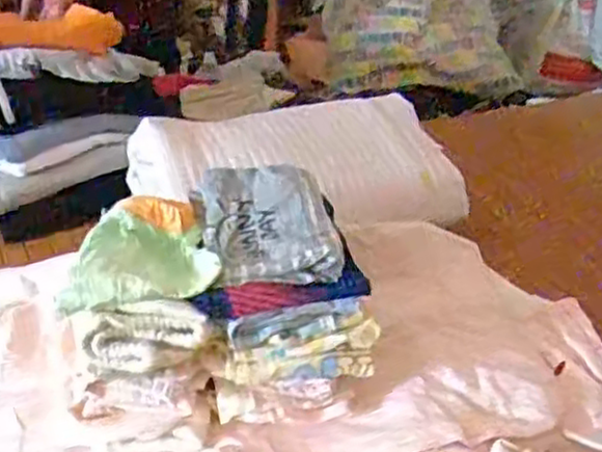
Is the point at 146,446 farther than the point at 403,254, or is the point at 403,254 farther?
the point at 403,254

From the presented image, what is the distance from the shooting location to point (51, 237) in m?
1.042

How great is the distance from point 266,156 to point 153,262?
1.058ft

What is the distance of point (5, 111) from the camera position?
0.964 metres

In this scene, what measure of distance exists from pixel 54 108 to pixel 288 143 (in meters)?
0.311

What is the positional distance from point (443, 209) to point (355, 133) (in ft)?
0.523

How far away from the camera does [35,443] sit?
0.733 meters

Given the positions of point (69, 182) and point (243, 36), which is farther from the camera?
point (243, 36)

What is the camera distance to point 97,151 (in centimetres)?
104.6

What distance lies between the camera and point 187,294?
673mm

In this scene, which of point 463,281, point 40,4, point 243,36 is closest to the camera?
point 463,281

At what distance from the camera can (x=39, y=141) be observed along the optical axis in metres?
0.974

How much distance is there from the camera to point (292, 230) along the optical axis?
0.747 m

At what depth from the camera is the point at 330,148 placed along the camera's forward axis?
104.3cm

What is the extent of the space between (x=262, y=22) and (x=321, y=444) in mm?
2255

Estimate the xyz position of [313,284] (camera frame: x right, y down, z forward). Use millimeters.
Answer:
(12, 53, 703)

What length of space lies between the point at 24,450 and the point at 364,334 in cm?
34.8

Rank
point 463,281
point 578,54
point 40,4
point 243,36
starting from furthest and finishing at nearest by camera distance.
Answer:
point 243,36, point 578,54, point 40,4, point 463,281

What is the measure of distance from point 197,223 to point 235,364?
0.491 feet

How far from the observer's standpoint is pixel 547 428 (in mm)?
766

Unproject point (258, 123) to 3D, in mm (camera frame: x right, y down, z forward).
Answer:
(-57, -140, 1043)

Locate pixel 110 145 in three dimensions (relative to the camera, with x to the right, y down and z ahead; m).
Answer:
(-0.263, -0.111, 1.049)
